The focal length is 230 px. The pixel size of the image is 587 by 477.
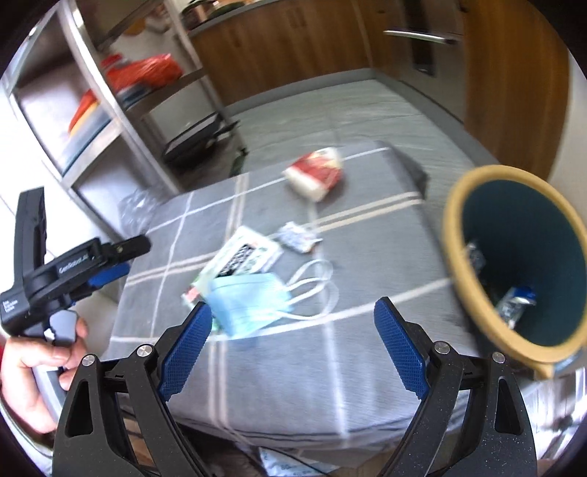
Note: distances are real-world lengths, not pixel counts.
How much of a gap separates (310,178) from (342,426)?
0.288 meters

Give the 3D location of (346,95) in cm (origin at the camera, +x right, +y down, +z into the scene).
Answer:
(31.6, -87.7, 112.0)

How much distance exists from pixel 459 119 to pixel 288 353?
33.06 inches

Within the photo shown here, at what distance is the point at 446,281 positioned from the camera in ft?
0.607

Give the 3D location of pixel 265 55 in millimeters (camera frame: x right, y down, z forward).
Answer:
(-192, -1254, 1118)

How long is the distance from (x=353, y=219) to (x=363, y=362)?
0.546 ft

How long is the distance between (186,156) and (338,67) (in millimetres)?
1201

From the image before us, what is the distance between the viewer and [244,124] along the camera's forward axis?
49.42 inches

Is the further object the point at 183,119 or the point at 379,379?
the point at 183,119

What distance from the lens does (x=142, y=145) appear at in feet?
1.165

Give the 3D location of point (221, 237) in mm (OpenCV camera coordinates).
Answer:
(-109, -8, 331)

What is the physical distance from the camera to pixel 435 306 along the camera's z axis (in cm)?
17.7

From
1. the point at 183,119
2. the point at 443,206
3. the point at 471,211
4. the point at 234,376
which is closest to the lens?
the point at 234,376

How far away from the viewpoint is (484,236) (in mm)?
278

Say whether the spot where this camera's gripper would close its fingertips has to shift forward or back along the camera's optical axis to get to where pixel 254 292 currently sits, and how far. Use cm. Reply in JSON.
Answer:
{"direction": "forward", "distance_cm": 8.8}

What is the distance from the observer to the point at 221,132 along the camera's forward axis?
0.714m

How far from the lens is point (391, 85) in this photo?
1.009m

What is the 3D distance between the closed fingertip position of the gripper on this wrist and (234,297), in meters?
0.096

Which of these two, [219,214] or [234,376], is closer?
[234,376]

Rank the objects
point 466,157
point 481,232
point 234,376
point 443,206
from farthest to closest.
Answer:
point 466,157
point 443,206
point 481,232
point 234,376

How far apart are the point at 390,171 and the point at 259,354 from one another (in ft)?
0.962

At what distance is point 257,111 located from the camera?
135.0cm

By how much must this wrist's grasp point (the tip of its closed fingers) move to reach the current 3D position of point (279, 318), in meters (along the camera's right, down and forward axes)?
(-0.016, 0.042, 0.096)

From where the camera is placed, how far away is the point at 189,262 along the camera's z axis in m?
0.321

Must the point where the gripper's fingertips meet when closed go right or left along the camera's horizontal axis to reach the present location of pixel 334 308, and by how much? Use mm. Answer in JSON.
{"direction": "right", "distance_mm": 38}

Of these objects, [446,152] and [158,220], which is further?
[446,152]

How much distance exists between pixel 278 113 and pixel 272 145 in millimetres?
425
